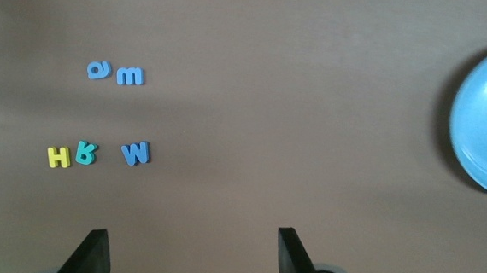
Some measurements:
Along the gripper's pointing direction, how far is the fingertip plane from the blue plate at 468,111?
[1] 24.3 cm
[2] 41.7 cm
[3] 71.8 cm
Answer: 1
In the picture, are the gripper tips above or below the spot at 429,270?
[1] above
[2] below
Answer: 1
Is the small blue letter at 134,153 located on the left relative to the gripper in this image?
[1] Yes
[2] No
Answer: 1
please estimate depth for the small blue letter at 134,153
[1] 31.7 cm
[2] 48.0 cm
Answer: 2
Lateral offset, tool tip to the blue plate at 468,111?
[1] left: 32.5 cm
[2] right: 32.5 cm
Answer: 2
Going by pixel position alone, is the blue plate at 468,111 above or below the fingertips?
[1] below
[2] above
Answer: 2
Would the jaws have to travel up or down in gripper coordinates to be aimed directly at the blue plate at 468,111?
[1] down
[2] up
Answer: 2
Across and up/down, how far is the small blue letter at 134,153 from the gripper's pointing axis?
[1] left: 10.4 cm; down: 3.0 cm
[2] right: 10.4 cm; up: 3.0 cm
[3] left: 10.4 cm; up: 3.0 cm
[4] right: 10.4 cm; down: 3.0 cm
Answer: 1
